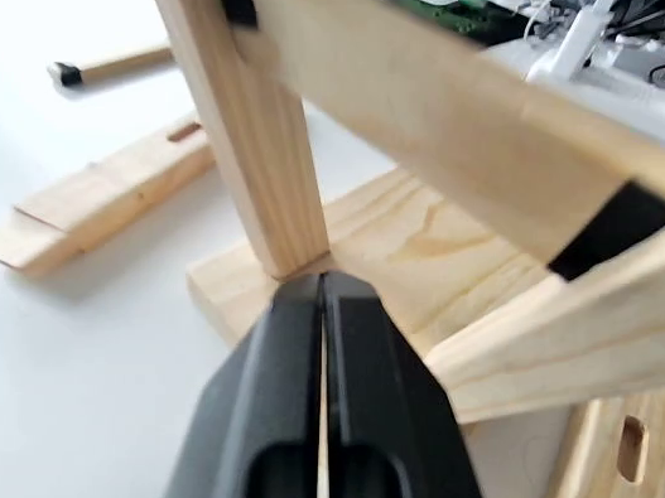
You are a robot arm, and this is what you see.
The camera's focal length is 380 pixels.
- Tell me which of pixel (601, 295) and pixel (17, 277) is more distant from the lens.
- pixel (17, 277)
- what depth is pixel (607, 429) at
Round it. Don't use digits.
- six inches
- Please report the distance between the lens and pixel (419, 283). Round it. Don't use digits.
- eight inches
